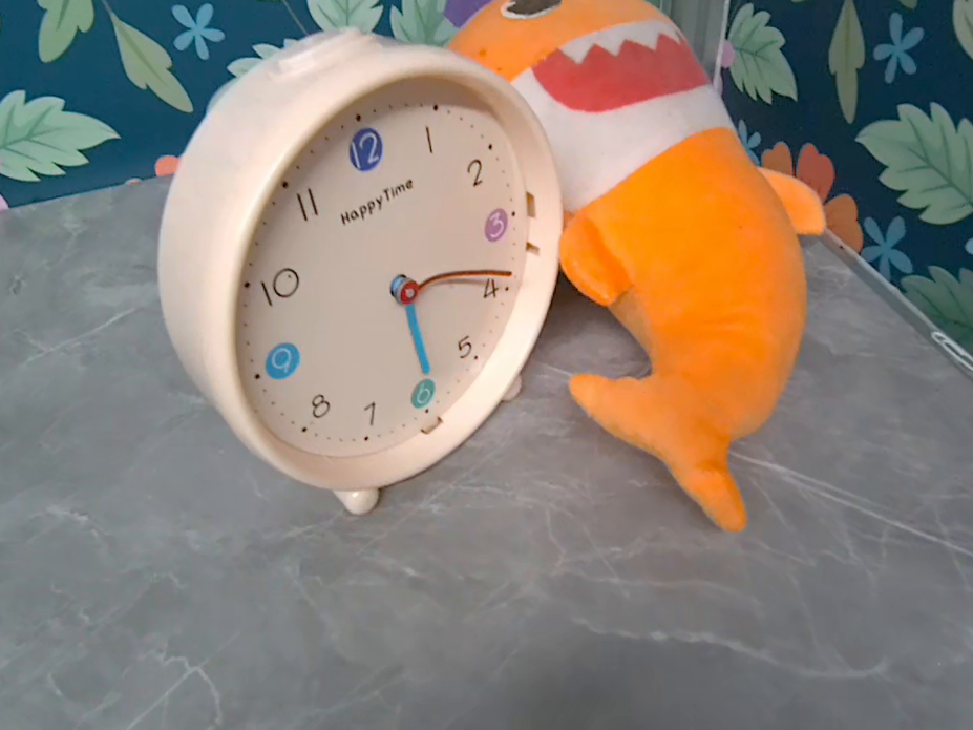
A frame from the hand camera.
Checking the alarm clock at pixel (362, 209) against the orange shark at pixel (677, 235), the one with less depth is the alarm clock.
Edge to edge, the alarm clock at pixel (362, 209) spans 11.9 centimeters.
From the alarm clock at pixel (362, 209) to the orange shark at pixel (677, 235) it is 10.6 centimeters.
